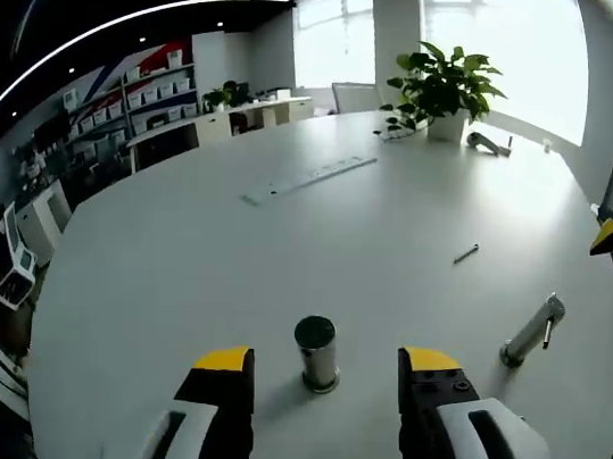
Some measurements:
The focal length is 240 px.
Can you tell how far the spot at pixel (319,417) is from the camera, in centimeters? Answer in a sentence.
The depth of the spot at pixel (319,417) is 11.7 centimeters.
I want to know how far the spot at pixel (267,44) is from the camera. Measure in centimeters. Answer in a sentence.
The distance between the lens and the spot at pixel (267,44) is 361.6 centimeters.
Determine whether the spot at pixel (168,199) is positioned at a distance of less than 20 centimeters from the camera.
no
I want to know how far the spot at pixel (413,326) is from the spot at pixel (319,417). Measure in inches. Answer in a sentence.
The spot at pixel (413,326) and the spot at pixel (319,417) are 4.0 inches apart.
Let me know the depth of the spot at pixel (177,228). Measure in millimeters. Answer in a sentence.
The spot at pixel (177,228) is at a depth of 321 millimeters.
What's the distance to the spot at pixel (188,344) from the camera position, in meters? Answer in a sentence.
The spot at pixel (188,344) is at a depth of 0.166 meters.
